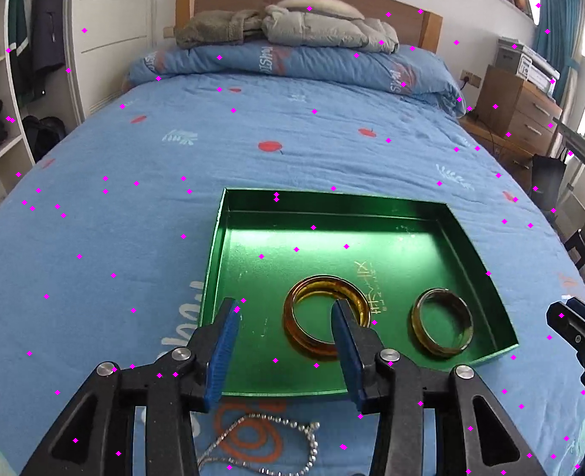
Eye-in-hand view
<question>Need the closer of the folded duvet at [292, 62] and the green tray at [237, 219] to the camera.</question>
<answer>green tray</answer>
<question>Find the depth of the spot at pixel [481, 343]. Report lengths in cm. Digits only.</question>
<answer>21.1</answer>
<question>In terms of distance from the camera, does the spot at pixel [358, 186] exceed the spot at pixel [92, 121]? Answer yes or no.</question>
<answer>no</answer>
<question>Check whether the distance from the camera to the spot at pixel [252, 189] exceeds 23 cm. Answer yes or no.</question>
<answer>yes</answer>
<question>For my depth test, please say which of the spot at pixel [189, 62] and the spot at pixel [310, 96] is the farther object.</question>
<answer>spot at pixel [189, 62]</answer>
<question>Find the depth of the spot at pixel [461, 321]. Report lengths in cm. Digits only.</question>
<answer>22.8</answer>
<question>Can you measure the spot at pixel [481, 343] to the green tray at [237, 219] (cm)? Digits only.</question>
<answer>31.8</answer>
